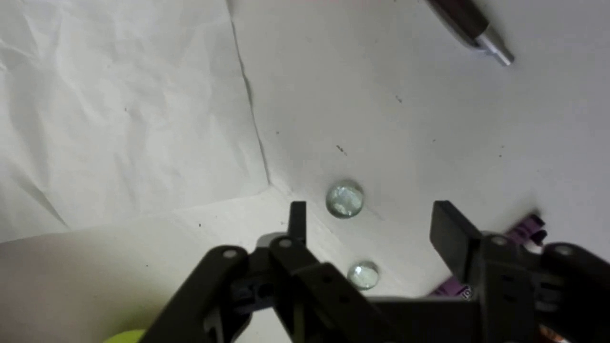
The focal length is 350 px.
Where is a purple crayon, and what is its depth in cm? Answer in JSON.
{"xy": [524, 228], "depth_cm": 20.3}
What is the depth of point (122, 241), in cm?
19.3
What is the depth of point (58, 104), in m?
0.162
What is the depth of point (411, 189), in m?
0.194
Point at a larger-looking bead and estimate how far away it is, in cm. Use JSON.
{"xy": [345, 198], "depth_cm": 19.3}
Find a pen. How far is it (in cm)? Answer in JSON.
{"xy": [470, 23], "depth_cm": 15.6}
